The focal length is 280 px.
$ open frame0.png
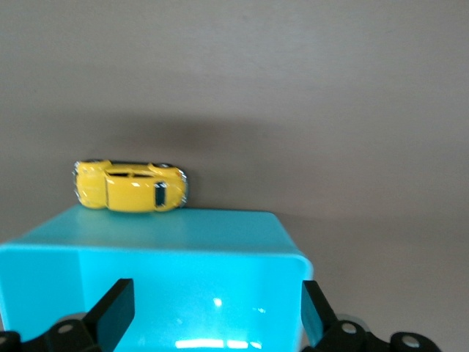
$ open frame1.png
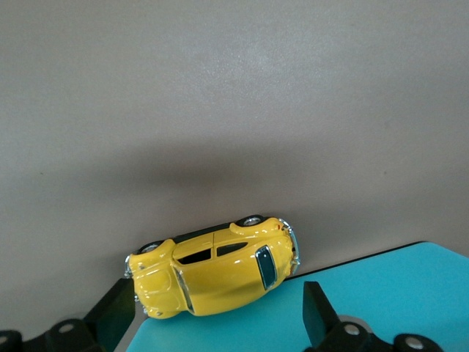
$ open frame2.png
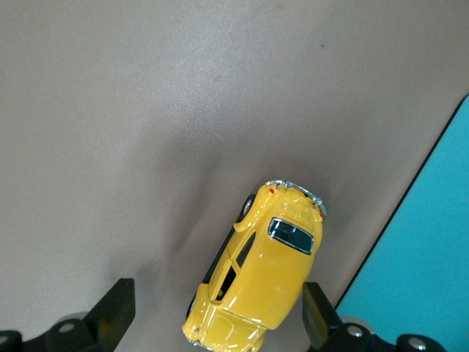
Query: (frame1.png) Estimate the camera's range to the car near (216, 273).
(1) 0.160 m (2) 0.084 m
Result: (1)
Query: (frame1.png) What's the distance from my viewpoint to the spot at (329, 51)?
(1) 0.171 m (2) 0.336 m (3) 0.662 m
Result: (1)
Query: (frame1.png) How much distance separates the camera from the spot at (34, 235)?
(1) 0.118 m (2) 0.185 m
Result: (2)
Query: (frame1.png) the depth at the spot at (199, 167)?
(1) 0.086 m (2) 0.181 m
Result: (2)
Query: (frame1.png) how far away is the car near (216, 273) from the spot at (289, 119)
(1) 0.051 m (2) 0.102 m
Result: (2)
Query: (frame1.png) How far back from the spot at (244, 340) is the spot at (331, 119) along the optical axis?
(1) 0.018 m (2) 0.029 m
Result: (2)
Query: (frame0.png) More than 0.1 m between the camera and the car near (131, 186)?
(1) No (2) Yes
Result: (2)
